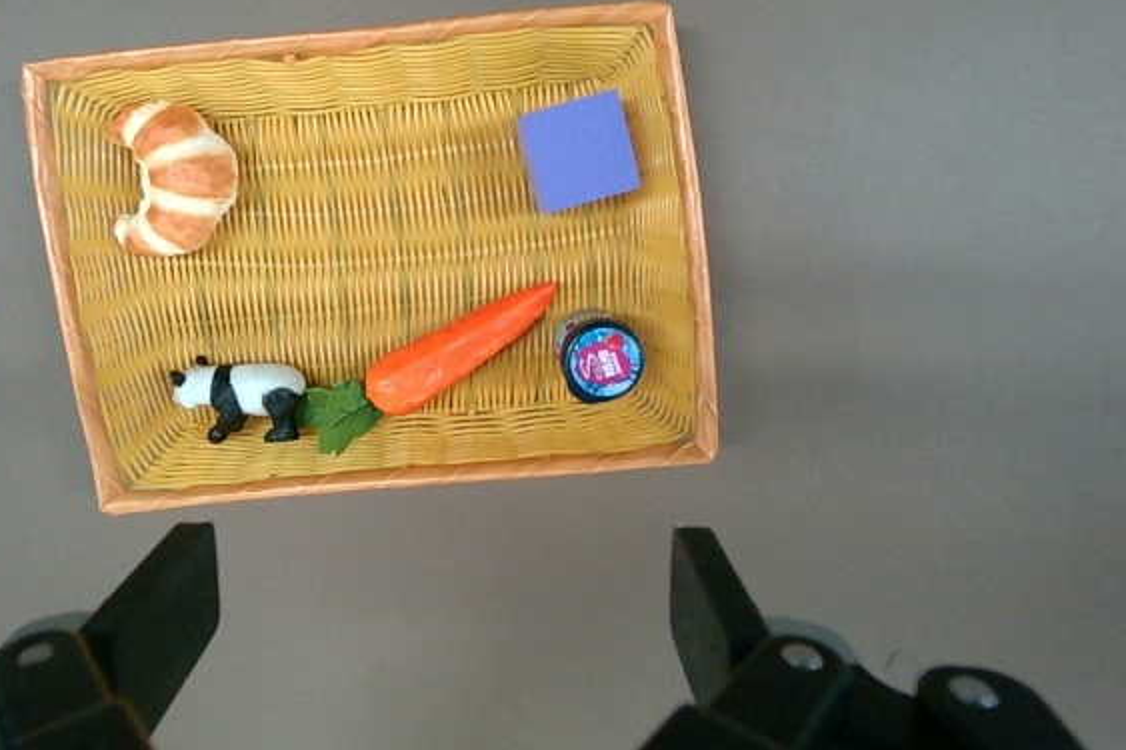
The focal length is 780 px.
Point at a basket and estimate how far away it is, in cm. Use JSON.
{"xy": [387, 217], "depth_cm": 52.9}
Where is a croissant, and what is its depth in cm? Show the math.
Pixel: (187, 161)
Edges: (168, 102), (180, 253)
Apparent size = √((180 - 168)² + (253 - 102)²) = 151 px
Actual size ≈ 9.6 cm
Depth = focal length · actual size / apparent size = 780 · 9.6 / 151 = 49.6 cm
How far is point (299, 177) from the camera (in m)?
0.526
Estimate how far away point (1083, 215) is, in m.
0.529
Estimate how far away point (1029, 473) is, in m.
0.547
